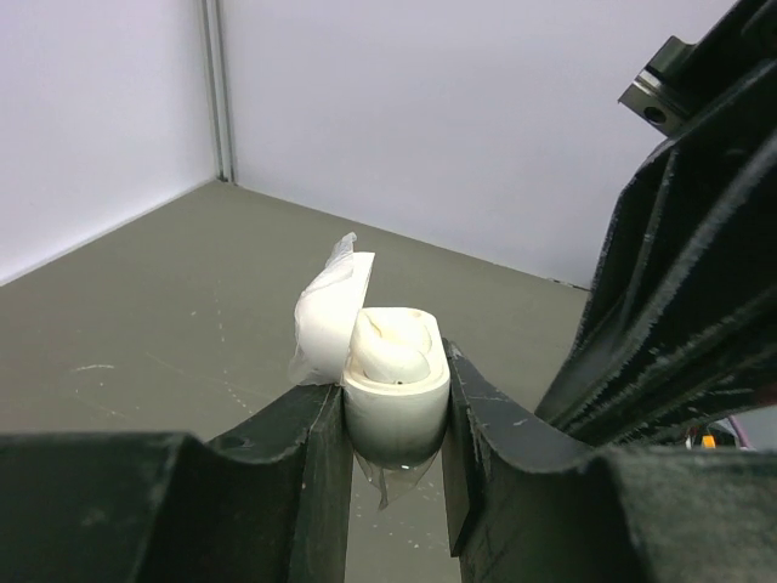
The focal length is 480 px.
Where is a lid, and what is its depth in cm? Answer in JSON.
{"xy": [328, 309], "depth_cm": 10.3}
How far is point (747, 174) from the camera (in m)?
0.072
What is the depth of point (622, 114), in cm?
62.8
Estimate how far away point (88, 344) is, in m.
0.511
